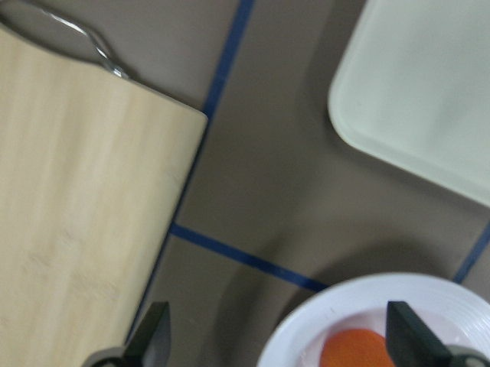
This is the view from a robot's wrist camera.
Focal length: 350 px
Operator: The white round plate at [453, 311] is the target. How far do I shift sideways and vertically to align? Use cm.
Robot: Right by 15.5 cm; down by 5.9 cm
Operator: How far forward, along the gripper's axis, is the orange from the tips of the jaws? Use cm.
Robot: ~12.9 cm
Operator: How much left-right adjustment before the fingers are lined up with the orange? Use cm.
Robot: Right by 8.0 cm
Operator: State the up/down offset of the orange from the gripper's pointing line in the gripper's own frame. Use cm.
Robot: Down by 9.4 cm
